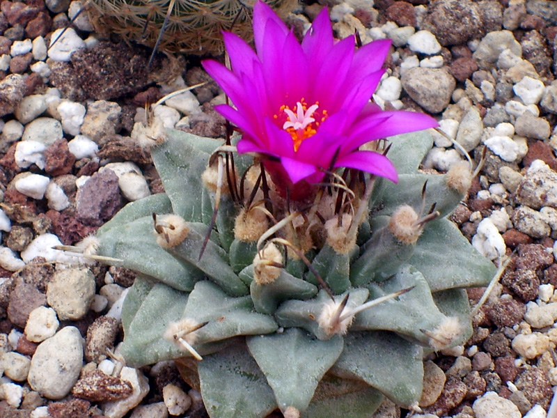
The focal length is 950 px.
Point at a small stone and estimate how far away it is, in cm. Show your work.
Location: (57, 364)
Endpoints: (42, 396), (74, 327)
Apparent size = √((74 - 42)² + (396 - 327)²) = 76 px
Actual size ≈ 1.2 cm
Distance from the camera = focal length · actual size / apparent size = 950 · 1.2 / 76 = 15.0 cm
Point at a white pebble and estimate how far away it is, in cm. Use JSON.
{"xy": [44, 249], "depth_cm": 17.3}
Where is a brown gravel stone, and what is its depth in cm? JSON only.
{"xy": [101, 387], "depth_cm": 15.1}
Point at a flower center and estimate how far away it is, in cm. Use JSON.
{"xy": [301, 120], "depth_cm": 12.4}
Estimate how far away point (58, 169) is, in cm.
18.3
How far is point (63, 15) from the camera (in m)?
0.209
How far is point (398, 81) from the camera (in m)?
0.203
